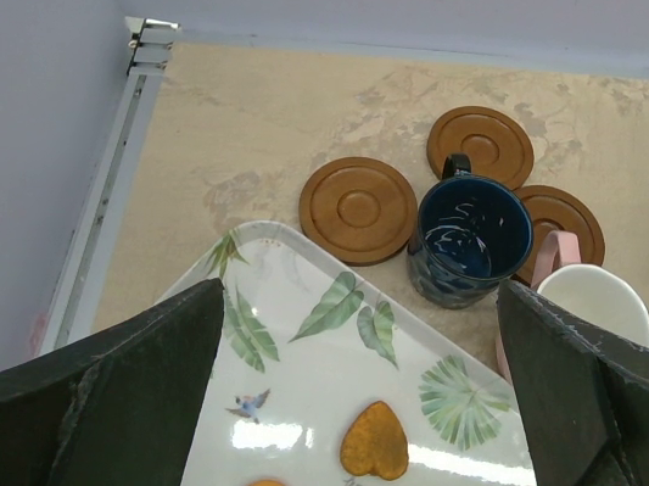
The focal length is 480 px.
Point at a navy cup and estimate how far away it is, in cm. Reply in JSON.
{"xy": [470, 240], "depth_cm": 41.7}
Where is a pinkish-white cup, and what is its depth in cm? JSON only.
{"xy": [589, 300], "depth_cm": 33.2}
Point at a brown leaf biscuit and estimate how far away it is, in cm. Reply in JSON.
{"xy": [373, 440], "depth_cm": 34.1}
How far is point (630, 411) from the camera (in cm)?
7.1
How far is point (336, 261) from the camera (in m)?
0.407
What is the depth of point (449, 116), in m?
0.496
